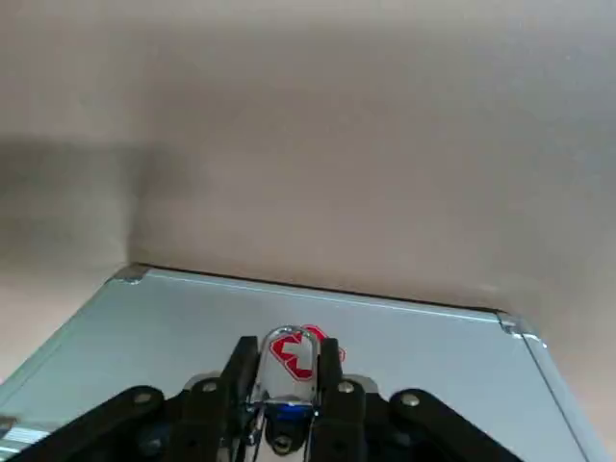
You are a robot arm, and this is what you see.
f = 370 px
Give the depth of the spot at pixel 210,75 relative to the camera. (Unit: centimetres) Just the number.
17.6

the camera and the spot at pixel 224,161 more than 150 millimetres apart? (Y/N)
Y

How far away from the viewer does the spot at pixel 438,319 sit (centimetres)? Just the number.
20.2

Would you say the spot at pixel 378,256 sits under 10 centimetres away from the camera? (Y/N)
N

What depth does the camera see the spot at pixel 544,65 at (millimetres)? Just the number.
157

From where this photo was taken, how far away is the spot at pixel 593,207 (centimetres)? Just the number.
18.2

